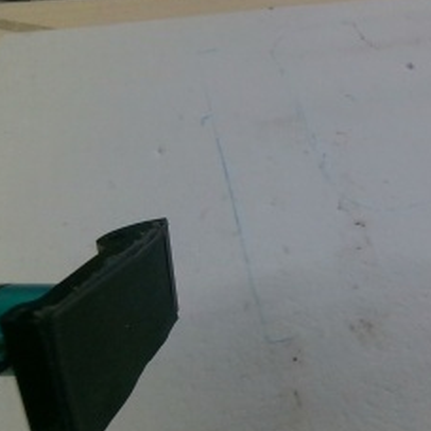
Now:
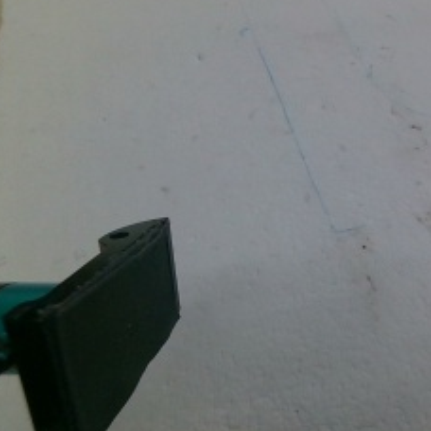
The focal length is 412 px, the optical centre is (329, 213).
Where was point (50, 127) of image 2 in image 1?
[13, 233]
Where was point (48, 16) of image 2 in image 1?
[21, 109]
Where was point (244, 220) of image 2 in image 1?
[185, 331]
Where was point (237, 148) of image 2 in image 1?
[185, 252]
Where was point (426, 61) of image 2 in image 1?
[379, 146]
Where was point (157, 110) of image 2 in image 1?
[115, 212]
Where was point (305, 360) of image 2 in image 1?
out of view
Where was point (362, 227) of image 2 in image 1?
[295, 337]
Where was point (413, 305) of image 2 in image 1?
[334, 421]
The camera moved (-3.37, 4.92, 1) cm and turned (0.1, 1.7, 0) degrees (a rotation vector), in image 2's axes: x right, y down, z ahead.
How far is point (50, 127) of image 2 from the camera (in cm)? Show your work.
In image 1: (13, 233)
Lens distortion: small
With the camera's turn undone = (13, 233) rotated by (-0.1, -1.7, 0) degrees = (-7, 234)
Disparity in y = 234 − 127 = 107 px
Pixels from centre = 234 − 213 = 21 px
Depth = (focal length × move down − pixels from centre × move ahead) / disparity = (412 × 4.92 − 21 × 1) / 107 = (2027.04 − 21) / 107 = 2006.04 / 107 = 18.7 cm
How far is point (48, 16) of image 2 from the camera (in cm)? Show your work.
In image 1: (21, 109)
Lens distortion: small
With the camera's turn undone = (21, 109) rotated by (-0.1, -1.7, 0) degrees = (2, 107)
Disparity in y = 107 − 16 = 91 px
Pixels from centre = 107 − 213 = -106 px
Depth = (focal length × move down − pixels from centre × move ahead) / disparity = (412 × 4.92 − (-106) × 1) / 91 = (2027.04 − (-106)) / 91 = 2133.04 / 91 = 23.4 cm
